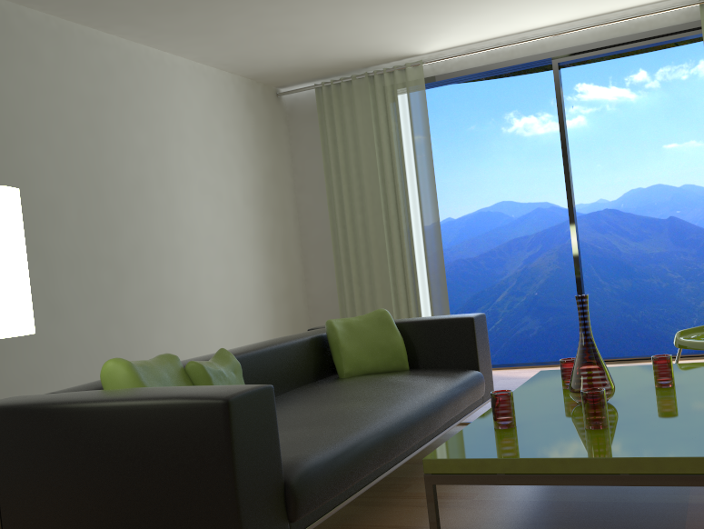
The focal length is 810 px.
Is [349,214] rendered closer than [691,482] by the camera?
No

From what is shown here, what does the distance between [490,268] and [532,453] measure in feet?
34.0

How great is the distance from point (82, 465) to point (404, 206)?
4.70 metres

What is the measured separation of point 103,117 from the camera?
16.9ft

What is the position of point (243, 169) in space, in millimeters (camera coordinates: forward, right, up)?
(6592, -878, 772)

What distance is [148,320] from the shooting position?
534cm

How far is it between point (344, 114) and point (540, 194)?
20.4ft

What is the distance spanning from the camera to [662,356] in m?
3.14

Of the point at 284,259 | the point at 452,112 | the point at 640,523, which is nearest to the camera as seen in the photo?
the point at 640,523

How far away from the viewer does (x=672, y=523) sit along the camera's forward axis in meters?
2.57

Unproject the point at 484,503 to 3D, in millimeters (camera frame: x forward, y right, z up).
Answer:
(3017, 501, -901)

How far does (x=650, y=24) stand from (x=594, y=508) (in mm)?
4385

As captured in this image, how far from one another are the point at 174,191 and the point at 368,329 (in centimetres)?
214

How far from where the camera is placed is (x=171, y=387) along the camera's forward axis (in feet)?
8.05

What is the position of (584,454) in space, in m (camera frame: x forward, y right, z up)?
(2.22, 0.65, -0.53)

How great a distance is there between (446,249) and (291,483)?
10275 mm

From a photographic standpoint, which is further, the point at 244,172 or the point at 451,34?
the point at 244,172

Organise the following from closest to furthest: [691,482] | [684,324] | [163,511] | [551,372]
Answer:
[691,482], [163,511], [551,372], [684,324]

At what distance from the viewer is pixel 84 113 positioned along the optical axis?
197 inches

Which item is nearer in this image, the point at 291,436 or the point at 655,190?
the point at 291,436

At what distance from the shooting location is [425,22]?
5.74 metres

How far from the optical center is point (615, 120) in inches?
473

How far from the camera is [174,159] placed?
5.78 metres
